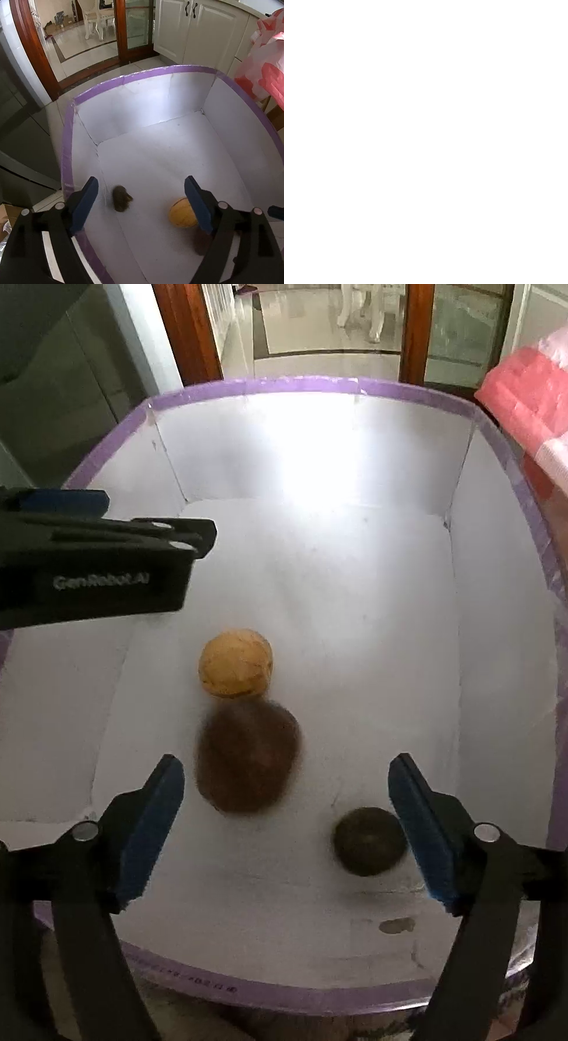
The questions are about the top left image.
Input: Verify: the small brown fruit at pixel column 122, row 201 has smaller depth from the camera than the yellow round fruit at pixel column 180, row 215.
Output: no
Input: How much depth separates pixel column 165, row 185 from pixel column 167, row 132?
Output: 47 mm
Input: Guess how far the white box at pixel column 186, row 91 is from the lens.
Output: 221 mm
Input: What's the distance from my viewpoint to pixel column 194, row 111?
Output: 276 mm
